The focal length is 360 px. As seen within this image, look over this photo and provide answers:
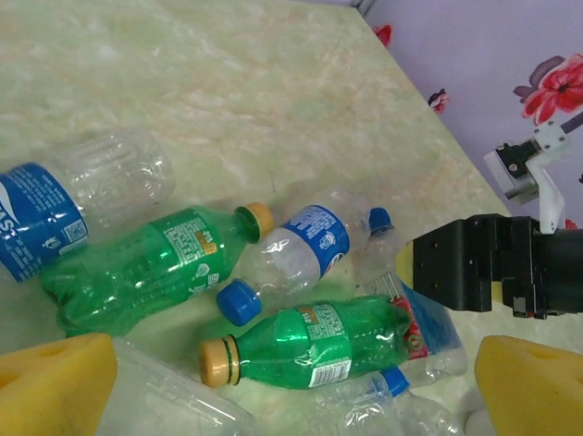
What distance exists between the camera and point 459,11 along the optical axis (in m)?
0.591

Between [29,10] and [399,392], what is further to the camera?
[29,10]

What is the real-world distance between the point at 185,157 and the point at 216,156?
30 mm

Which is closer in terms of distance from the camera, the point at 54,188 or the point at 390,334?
the point at 54,188

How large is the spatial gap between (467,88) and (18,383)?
69.5cm

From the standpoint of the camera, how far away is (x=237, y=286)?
0.260 meters

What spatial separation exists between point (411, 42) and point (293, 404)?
650 mm

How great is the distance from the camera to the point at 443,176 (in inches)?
20.20

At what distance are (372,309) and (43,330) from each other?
226 millimetres

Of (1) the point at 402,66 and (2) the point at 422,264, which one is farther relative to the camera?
(1) the point at 402,66

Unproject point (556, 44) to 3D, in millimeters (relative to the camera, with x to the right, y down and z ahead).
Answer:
(373, -244, 507)

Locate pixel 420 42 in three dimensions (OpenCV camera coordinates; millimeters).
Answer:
(234, -320, 655)

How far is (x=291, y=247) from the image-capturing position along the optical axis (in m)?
0.276

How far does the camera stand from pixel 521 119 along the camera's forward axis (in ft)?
1.846

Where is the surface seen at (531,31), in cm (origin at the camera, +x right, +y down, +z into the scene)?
(34.9, -27.1, 52.4)

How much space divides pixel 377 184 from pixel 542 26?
0.351 meters

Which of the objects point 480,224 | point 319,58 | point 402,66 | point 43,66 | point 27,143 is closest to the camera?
point 480,224

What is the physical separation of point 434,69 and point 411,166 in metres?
0.270

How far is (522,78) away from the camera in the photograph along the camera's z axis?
0.548m

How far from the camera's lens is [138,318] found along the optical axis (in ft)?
0.734

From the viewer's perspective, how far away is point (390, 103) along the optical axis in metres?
0.549

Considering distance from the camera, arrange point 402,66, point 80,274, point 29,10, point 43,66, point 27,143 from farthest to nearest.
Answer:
point 402,66 → point 29,10 → point 43,66 → point 27,143 → point 80,274

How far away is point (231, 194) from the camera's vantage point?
343mm
